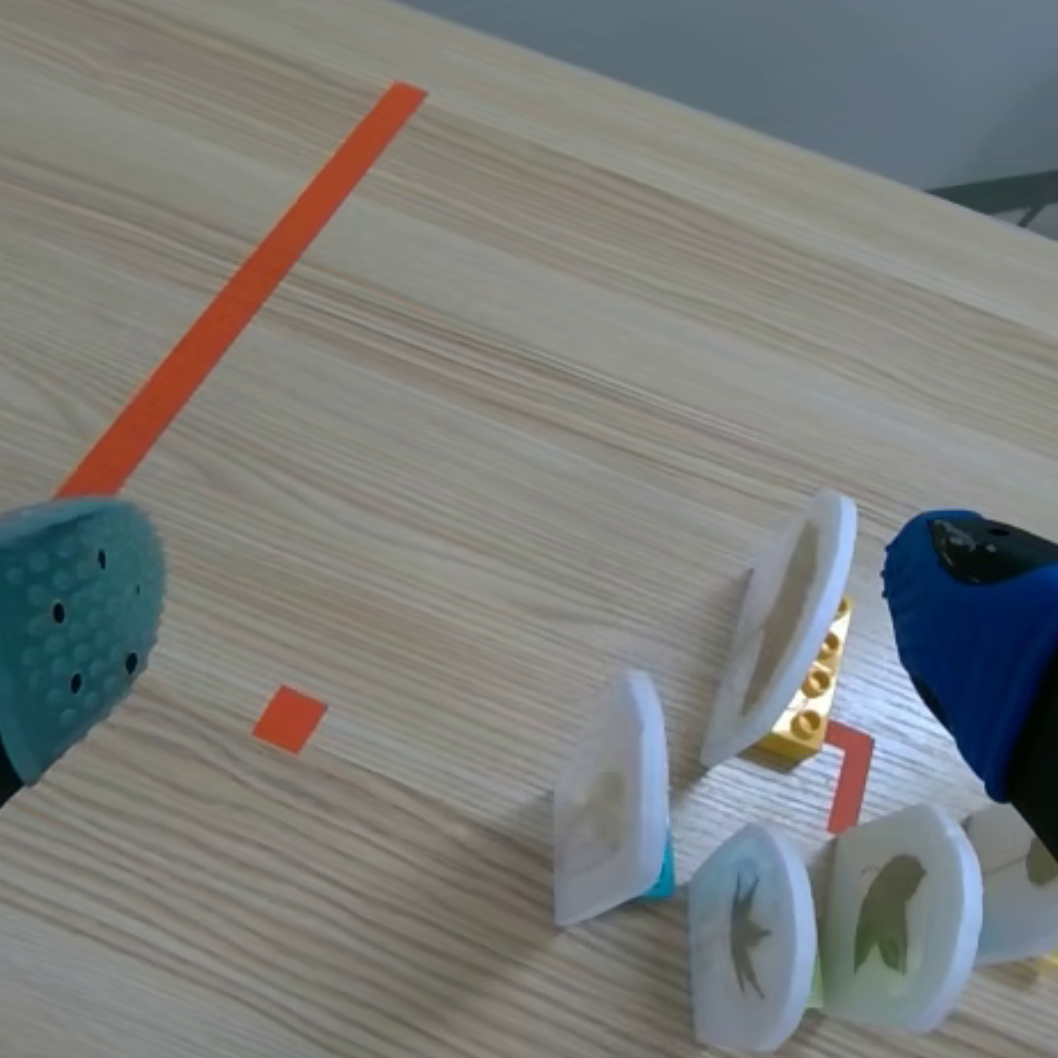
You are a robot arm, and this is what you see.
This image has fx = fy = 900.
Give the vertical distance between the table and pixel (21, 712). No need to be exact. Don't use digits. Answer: Twenty-four centimetres
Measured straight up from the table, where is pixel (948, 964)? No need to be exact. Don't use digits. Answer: Nine centimetres
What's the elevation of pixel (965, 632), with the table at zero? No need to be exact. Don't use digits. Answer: Twenty-five centimetres
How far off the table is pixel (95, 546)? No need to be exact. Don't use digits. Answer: Twenty-four centimetres
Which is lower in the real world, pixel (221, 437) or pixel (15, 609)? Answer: Pixel (221, 437)
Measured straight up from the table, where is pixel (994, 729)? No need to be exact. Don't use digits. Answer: Twenty-four centimetres
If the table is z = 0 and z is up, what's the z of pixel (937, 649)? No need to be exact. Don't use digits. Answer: Twenty-four centimetres
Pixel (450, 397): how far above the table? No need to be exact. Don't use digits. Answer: Zero centimetres
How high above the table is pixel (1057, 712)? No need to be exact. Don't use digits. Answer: Twenty-five centimetres
